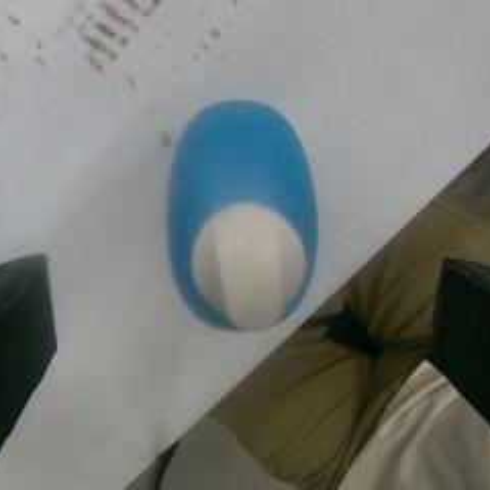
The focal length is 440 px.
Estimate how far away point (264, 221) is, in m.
0.124
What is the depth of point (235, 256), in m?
0.118
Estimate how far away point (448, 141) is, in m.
0.299
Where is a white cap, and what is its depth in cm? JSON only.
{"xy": [248, 248], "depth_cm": 11.9}
